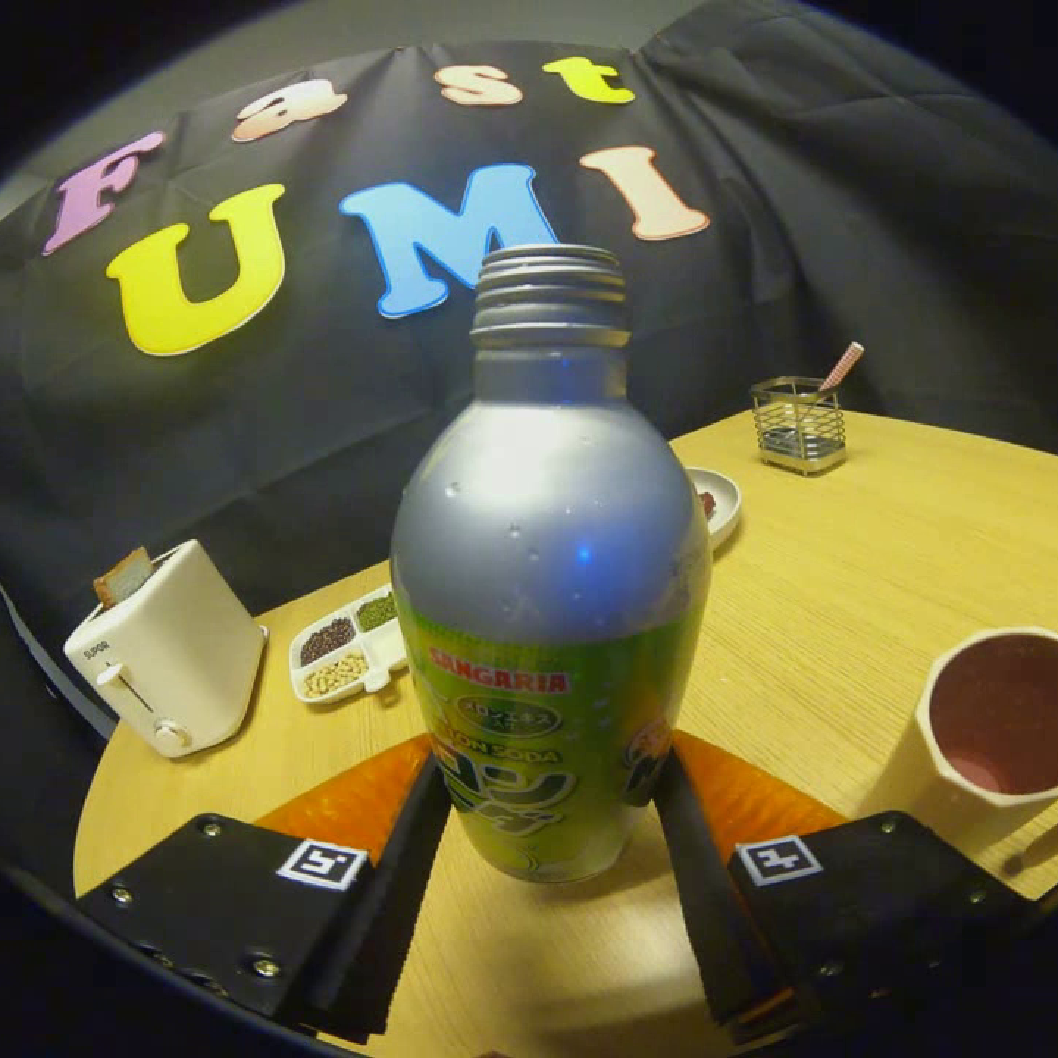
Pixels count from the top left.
Question: 4 centimetres wide hole, the bottle seen at (548,548) pass or not
Answer yes or no.
Answer: No.

Question: Tell me the distance from the viewpoint to the divided snack tray seen at (379,644). Tell me briefly.
Answer: Around 39.3 centimetres.

Question: Looking at this photo, what's the depth of the bottle seen at (548,548)? Tell me briefly.
Answer: About 7.1 centimetres from the camera.

